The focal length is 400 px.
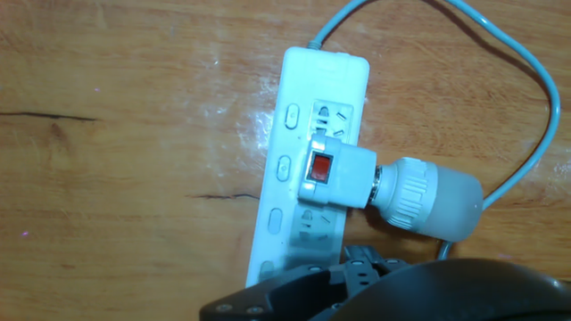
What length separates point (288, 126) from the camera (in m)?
0.32

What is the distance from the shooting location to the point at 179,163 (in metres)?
0.35

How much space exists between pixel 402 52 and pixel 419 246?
0.557 ft

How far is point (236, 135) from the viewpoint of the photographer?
352 millimetres

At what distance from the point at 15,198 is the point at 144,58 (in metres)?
0.16

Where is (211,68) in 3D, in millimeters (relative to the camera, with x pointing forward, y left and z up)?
(354, 70, 82)

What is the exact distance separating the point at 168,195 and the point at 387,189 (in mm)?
191

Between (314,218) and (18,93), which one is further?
(18,93)

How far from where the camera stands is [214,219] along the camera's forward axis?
348mm

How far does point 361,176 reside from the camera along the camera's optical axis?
0.841 ft

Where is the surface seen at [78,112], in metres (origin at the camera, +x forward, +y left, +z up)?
(0.352, 0.185, 0.043)

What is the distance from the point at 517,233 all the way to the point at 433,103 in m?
0.13

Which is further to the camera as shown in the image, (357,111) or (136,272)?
(136,272)

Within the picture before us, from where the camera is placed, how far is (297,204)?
31.7cm

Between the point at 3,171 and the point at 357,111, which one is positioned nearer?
the point at 357,111

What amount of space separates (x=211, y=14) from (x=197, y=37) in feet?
0.08

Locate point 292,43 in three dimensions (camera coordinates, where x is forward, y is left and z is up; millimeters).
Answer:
(355, -1, 105)

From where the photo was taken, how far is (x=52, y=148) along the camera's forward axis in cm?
35.1

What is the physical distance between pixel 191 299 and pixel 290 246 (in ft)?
0.34

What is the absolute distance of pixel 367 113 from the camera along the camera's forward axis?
352mm

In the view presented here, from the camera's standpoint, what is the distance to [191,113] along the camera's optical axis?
0.35 m
